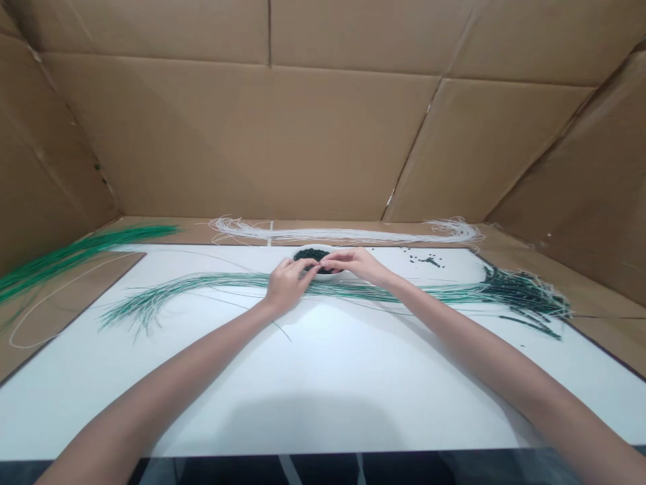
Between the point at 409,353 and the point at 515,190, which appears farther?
the point at 515,190

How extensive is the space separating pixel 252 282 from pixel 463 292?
1.280 ft

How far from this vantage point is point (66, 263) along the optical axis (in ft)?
1.17

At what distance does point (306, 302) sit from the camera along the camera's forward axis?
36.2 centimetres

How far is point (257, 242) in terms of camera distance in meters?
0.51

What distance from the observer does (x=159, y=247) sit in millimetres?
440

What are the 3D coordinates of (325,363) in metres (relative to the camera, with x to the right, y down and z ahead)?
(0.001, 0.207, 0.276)

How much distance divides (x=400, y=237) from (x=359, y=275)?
31.8 cm

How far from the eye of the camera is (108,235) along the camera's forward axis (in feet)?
1.46

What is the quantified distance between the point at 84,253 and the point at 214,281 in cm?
30.5

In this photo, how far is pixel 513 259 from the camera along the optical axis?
22.78 inches

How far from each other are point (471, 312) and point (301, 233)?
406 mm

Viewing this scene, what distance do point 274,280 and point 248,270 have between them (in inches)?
4.81

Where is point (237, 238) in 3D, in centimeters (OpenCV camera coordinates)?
(-21.7, -1.4, 51.3)

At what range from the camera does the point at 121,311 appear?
28.7cm

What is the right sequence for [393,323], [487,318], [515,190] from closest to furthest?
[393,323], [487,318], [515,190]

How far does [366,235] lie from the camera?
59.3 centimetres

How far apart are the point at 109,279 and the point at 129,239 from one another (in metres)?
0.16

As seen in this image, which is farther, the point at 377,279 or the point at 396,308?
the point at 396,308

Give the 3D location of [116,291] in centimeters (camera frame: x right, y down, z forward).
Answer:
(-35.3, 11.2, 32.2)

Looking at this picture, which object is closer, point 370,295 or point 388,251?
point 370,295

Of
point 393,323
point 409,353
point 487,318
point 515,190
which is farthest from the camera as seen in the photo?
point 515,190

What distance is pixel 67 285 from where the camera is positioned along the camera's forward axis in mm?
318
